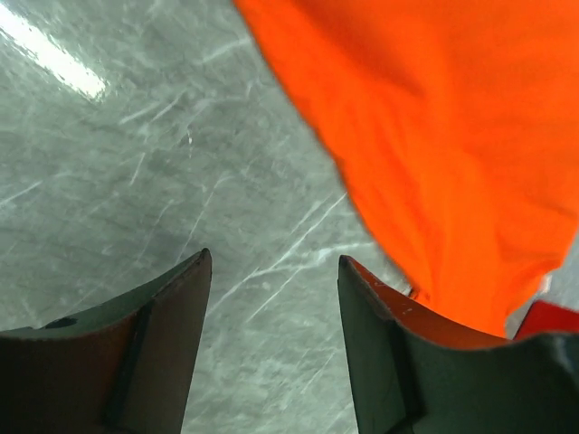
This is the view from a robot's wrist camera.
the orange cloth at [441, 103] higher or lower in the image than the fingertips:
higher
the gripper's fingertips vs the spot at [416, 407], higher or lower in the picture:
higher
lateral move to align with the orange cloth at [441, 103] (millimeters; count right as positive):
144
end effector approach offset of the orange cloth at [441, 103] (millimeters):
209
